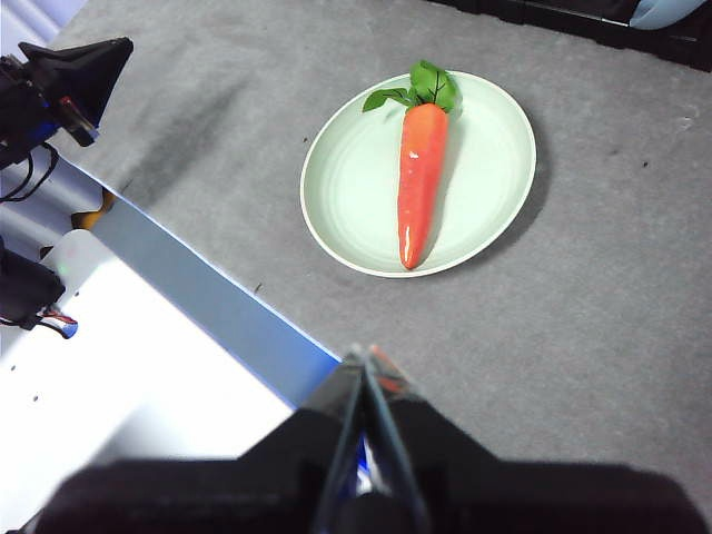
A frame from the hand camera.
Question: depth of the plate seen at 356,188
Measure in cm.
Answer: about 45.5 centimeters

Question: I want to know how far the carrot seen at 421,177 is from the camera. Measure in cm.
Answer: about 39.8 centimeters

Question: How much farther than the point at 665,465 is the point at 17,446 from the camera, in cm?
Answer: about 15.6 centimeters

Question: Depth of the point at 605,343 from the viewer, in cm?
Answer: about 34.2 centimeters

